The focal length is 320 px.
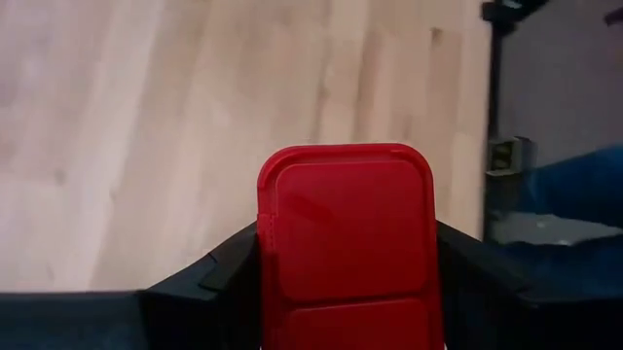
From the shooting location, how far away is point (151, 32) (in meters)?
0.340

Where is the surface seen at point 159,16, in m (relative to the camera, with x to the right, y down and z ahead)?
(-0.171, -0.179, 0.344)

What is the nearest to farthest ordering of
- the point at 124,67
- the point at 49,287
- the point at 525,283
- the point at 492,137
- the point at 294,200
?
the point at 525,283
the point at 294,200
the point at 49,287
the point at 124,67
the point at 492,137

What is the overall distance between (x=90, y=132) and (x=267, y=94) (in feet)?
0.605

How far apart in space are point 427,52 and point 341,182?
0.402m

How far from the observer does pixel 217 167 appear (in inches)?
13.26

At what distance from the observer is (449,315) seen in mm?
81

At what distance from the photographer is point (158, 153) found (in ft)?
1.067

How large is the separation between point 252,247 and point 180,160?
282 mm

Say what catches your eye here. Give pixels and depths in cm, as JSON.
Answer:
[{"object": "red boxy packet", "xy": [347, 233], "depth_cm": 8.1}]

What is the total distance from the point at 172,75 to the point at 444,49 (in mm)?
346

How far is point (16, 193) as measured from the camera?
11.50 inches

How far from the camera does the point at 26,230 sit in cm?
29.0

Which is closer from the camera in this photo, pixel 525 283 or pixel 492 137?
pixel 525 283

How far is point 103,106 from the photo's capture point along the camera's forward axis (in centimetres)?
31.9

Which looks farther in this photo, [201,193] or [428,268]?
[201,193]

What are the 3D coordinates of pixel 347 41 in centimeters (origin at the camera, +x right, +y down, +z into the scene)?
(4.1, -17.1, 39.2)

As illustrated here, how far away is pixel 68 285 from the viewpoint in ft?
0.958
